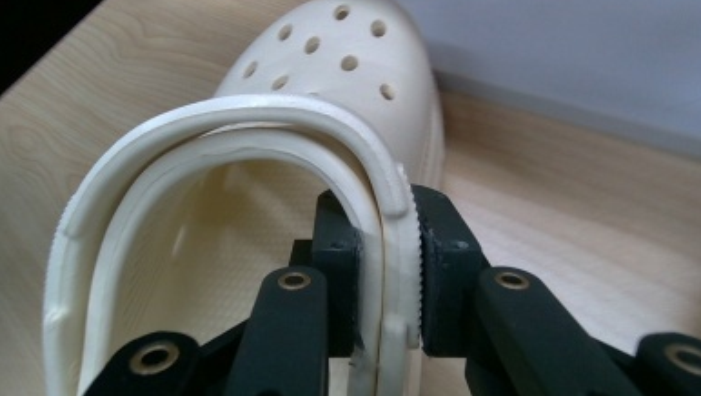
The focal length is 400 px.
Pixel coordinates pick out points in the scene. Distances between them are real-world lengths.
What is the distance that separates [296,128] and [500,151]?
127 millimetres

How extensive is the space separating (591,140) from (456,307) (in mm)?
139

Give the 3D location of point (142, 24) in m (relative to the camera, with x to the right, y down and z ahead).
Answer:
(-0.170, -0.142, 0.319)

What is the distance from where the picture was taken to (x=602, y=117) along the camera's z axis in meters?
0.171

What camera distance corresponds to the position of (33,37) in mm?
354

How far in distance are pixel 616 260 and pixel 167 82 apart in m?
0.282

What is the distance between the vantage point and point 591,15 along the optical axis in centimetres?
19.3

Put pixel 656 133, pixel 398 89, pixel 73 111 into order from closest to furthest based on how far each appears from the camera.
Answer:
pixel 398 89
pixel 656 133
pixel 73 111

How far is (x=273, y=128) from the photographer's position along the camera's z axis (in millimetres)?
87

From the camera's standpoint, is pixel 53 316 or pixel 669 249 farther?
pixel 669 249

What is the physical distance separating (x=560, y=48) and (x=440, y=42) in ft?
0.192

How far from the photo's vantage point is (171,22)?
1.013 ft

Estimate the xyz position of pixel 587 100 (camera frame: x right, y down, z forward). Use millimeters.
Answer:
(104, -43, 173)

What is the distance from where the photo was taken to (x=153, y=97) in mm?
272

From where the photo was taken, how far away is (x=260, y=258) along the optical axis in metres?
0.176

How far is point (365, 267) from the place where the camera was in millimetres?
82

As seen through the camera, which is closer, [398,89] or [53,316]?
[53,316]

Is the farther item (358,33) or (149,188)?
(358,33)

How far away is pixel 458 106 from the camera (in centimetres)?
20.1

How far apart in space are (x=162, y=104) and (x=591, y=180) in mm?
256

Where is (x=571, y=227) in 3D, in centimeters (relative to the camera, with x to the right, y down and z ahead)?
(8.9, 1.2, 16.0)

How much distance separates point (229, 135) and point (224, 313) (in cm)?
10.8

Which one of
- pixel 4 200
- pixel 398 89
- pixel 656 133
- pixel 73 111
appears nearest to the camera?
pixel 398 89
